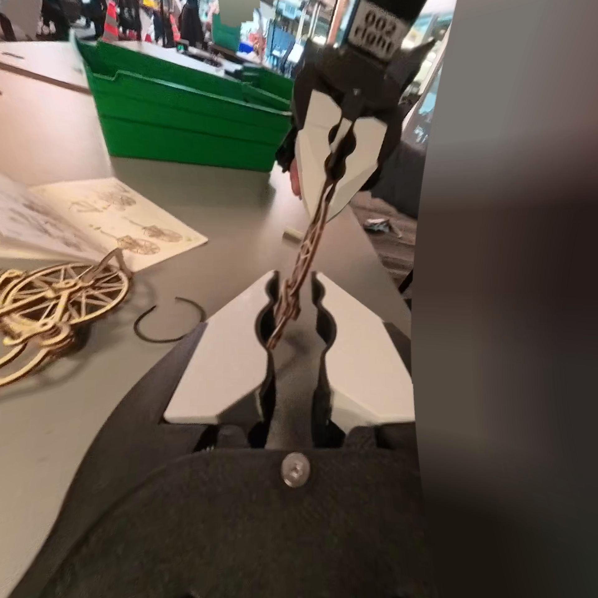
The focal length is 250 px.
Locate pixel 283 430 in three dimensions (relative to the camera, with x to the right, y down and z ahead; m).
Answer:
(-0.010, 0.088, 0.168)

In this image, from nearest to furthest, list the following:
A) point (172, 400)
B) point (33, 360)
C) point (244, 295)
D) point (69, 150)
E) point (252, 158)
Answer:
point (172, 400), point (244, 295), point (33, 360), point (69, 150), point (252, 158)

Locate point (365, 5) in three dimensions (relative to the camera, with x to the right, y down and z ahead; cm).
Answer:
(4.6, -20.3, 17.4)

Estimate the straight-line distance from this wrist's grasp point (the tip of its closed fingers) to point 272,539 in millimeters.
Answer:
124

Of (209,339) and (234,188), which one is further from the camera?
(234,188)

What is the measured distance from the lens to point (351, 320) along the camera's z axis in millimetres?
96

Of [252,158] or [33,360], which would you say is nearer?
[33,360]

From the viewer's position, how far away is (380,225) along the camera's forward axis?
7.526 feet

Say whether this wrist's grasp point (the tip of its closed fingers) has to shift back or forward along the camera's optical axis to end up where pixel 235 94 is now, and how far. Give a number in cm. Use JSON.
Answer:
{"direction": "forward", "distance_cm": 38.4}

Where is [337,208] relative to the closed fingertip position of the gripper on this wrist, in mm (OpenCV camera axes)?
(25, -46, 17)

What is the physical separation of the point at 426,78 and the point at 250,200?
636.2 centimetres

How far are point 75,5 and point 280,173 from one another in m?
4.75

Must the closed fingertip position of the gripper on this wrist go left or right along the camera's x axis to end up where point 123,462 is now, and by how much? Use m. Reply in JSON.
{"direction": "left", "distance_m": 0.038}

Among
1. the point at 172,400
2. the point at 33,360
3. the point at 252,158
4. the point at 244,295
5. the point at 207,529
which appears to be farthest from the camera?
the point at 252,158

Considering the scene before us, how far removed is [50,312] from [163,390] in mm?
157

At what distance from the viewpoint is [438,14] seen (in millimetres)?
4294

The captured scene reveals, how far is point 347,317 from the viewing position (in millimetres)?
98

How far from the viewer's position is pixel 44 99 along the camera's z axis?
1.384 ft

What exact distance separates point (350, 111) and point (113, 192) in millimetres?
278

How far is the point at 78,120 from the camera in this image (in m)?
0.41

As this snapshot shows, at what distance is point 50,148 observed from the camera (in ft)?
1.06

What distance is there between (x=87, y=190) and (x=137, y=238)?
101 mm

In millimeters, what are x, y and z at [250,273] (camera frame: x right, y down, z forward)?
(-52, -28, 269)

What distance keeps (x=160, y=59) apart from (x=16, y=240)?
1.658 ft

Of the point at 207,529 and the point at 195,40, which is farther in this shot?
the point at 195,40

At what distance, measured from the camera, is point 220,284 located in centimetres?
24.4

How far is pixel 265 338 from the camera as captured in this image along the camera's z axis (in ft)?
0.34
